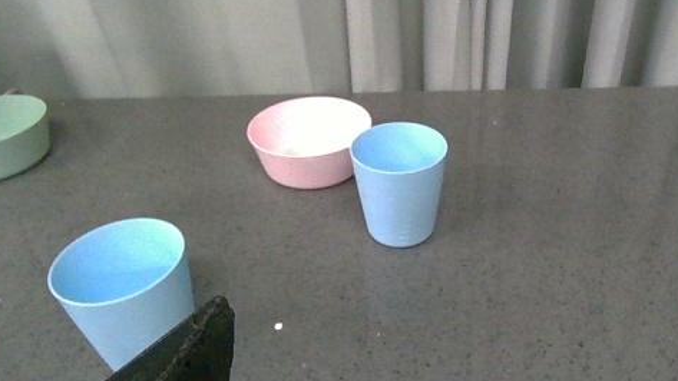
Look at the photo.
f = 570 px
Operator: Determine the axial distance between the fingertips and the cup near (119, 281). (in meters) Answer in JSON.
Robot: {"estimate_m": 0.218}
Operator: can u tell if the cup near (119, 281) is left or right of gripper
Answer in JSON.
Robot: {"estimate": "left"}
